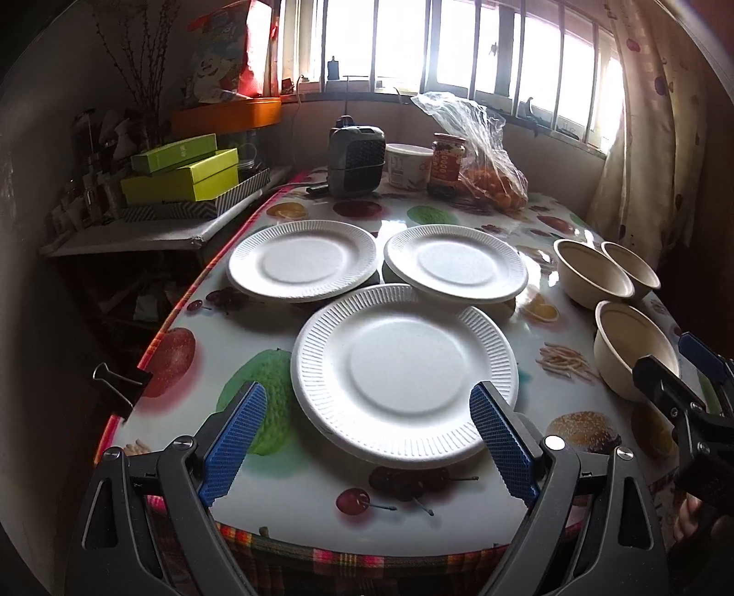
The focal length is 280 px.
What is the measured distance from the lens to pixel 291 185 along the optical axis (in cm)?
54.6

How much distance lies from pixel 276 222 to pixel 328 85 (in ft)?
1.78

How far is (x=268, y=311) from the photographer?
25.8 centimetres

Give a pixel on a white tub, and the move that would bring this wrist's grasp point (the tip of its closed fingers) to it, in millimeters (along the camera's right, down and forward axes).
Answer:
[408,165], offset (88, -327, 393)

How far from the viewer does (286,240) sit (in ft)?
1.14

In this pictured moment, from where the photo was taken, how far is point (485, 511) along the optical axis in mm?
128

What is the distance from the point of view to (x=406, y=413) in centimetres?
18.3

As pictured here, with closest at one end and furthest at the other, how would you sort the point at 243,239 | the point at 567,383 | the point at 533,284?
the point at 567,383
the point at 533,284
the point at 243,239

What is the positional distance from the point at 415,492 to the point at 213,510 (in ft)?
0.41

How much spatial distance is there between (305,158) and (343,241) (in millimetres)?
547

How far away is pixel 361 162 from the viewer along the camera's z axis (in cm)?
45.0

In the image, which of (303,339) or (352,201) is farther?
(352,201)

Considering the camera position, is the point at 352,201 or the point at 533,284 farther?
the point at 352,201

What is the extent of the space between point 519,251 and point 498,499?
35.0 centimetres

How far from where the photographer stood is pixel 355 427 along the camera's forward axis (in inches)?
6.55

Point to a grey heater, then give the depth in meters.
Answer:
(357, 160), 0.441 meters

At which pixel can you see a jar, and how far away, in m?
[446, 165], 0.482 m

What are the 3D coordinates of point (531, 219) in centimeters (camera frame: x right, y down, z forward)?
(35.6, -18.9, 50.8)

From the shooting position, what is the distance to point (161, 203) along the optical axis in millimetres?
431

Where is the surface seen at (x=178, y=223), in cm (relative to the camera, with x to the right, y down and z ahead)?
(-35.3, -15.9, 43.0)
